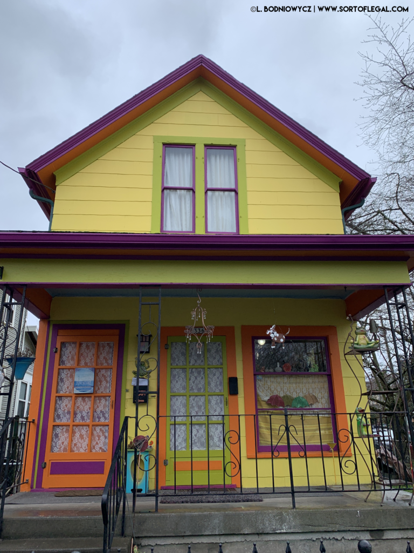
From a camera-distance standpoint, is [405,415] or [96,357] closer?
[405,415]

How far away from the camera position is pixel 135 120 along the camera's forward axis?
750 cm

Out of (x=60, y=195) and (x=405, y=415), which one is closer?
(x=405, y=415)

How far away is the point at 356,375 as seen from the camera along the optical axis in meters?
6.72

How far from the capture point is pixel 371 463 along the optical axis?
5.02 metres

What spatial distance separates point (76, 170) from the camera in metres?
7.17

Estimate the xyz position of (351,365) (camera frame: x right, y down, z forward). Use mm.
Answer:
(2359, 1445, 6859)

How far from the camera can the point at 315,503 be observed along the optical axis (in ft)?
15.8

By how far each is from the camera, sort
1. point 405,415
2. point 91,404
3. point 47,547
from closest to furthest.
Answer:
point 47,547 → point 405,415 → point 91,404

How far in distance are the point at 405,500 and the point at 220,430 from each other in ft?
8.71

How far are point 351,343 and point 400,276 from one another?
120 cm

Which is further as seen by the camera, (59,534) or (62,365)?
(62,365)

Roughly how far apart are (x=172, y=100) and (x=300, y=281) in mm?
4300

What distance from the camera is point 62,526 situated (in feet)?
13.8

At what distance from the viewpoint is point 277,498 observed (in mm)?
5207

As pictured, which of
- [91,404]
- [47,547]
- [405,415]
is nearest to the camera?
[47,547]

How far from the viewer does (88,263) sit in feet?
18.1

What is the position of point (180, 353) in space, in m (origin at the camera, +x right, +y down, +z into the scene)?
(-0.42, 1.25, 6.81)

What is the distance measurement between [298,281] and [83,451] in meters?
4.08

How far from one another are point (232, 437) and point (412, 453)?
2486mm

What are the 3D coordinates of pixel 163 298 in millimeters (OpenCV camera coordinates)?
(-713, 359, 6910)

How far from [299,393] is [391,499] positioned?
2.02 meters

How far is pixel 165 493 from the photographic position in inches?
223
